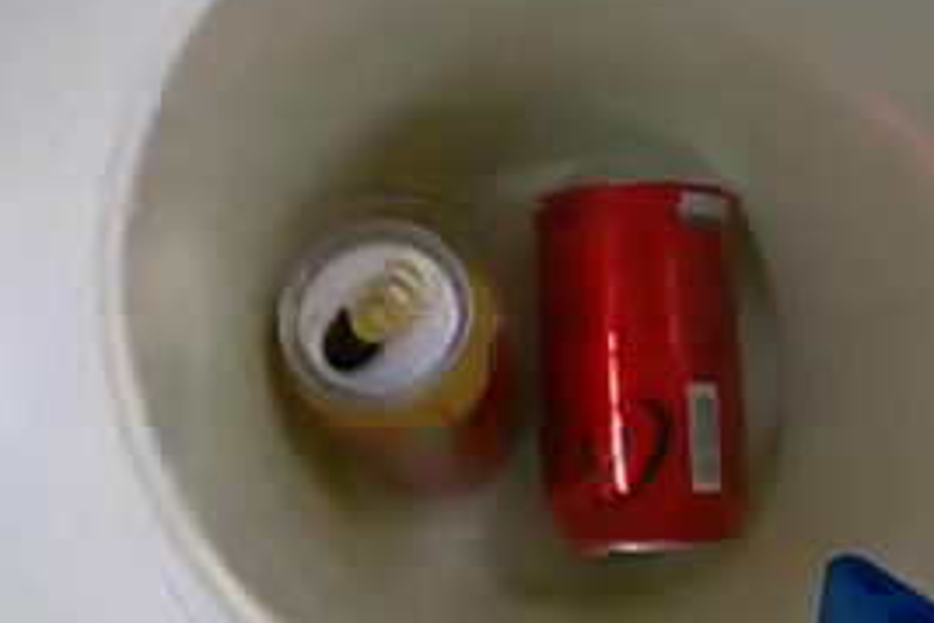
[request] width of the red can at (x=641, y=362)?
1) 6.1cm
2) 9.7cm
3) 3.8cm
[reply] 1
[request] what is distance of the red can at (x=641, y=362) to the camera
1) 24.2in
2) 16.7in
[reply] 2
